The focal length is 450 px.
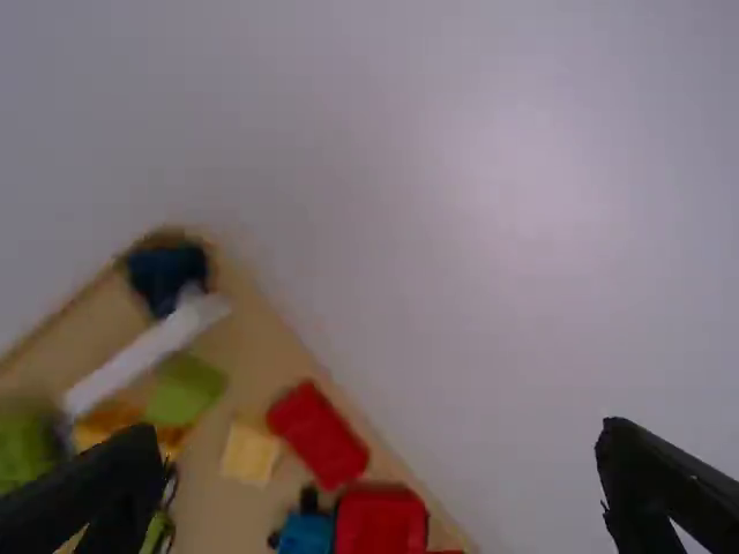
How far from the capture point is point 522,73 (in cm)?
23.6

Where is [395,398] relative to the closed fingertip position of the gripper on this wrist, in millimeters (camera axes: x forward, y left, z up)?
(196, -10, -41)

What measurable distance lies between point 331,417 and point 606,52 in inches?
10.02

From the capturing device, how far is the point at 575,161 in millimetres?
246

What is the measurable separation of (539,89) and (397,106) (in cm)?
7.6

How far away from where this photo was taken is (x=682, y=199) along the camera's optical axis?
0.25 metres

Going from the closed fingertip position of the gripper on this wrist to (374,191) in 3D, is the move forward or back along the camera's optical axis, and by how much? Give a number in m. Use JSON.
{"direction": "forward", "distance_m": 0.162}

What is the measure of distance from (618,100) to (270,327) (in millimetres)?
233

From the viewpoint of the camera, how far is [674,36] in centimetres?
22.7

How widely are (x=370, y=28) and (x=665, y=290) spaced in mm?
223

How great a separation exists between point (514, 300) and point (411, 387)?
84 mm

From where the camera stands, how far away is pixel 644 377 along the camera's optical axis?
27.7cm

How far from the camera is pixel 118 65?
0.811 ft

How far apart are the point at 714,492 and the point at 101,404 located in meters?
0.33

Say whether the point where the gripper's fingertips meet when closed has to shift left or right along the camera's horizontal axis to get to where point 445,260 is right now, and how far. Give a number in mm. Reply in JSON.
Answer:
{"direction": "right", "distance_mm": 38}

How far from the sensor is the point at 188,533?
1.069ft

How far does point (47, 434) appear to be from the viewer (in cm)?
28.8

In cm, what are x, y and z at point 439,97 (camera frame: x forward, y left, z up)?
(24.1, -3.2, 9.9)

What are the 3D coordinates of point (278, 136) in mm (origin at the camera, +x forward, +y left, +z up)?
(252, 56, 81)

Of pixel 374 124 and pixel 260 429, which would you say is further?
pixel 260 429

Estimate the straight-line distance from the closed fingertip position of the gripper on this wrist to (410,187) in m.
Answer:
0.18

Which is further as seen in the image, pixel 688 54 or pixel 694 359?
pixel 694 359

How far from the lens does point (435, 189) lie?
0.26m

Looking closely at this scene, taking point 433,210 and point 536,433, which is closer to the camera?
point 433,210

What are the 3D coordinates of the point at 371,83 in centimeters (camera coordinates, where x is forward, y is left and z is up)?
(24.2, 0.4, 10.6)
